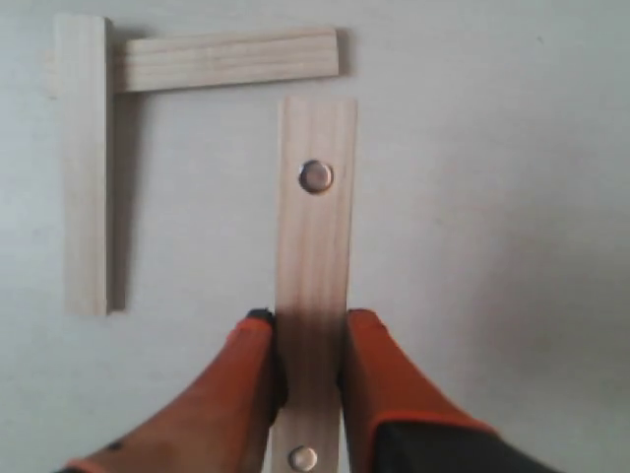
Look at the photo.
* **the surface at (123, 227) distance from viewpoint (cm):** 19.3
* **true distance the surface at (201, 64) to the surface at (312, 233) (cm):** 10.6
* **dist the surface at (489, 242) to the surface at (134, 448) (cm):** 16.3
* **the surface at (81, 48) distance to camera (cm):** 17.2
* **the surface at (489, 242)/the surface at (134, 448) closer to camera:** surface at (134, 448)
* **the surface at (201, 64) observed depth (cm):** 17.9
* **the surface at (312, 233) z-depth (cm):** 10.0
